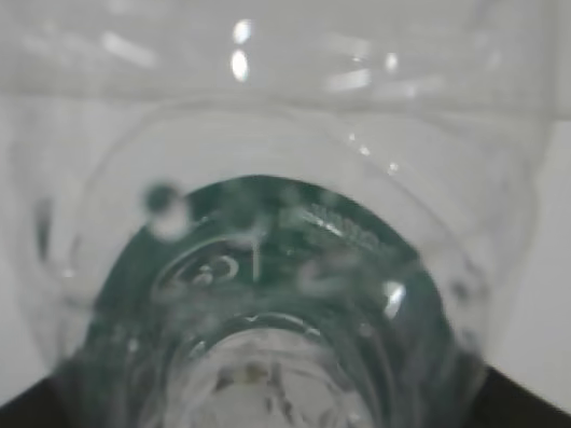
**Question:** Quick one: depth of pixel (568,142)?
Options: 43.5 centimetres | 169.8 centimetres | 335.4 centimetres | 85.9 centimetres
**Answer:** 43.5 centimetres

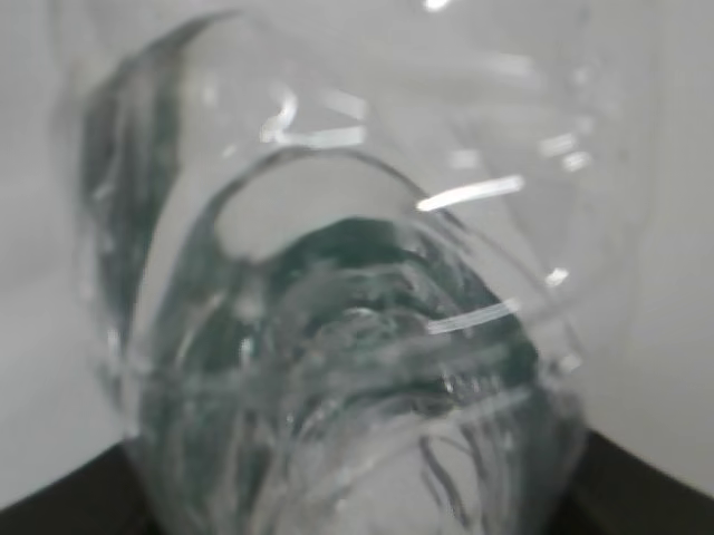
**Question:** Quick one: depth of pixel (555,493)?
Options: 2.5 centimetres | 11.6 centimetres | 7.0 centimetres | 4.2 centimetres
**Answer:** 7.0 centimetres

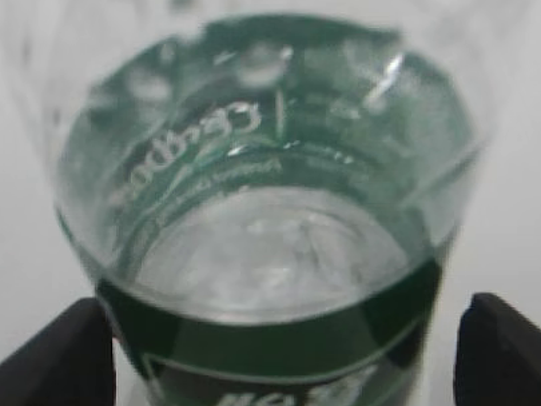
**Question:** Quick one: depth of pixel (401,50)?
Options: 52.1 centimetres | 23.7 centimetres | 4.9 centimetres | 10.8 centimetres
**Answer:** 23.7 centimetres

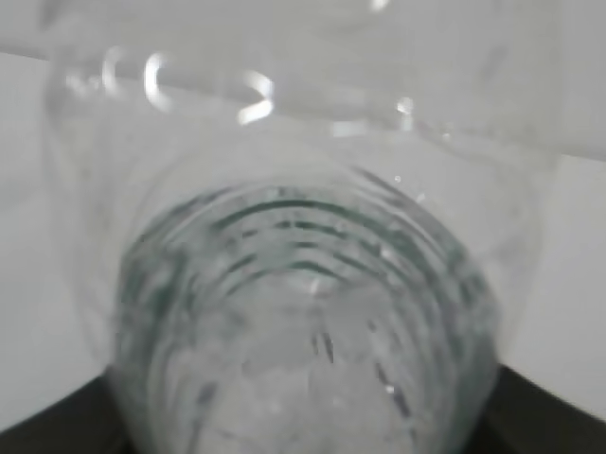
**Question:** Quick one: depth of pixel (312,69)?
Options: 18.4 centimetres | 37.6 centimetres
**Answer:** 37.6 centimetres

